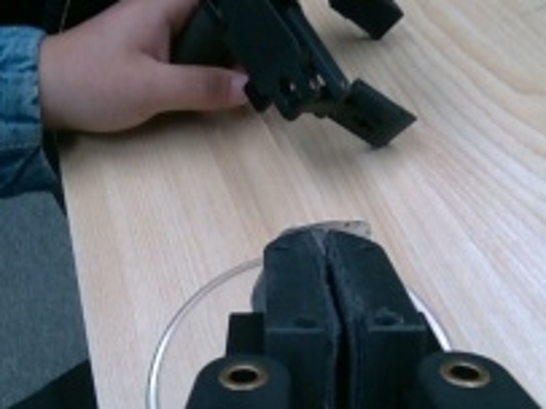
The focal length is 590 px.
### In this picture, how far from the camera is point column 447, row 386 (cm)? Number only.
6.7

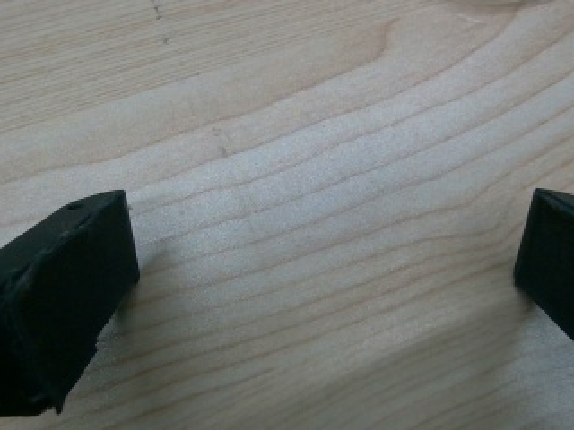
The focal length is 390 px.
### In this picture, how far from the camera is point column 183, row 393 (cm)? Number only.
9.0

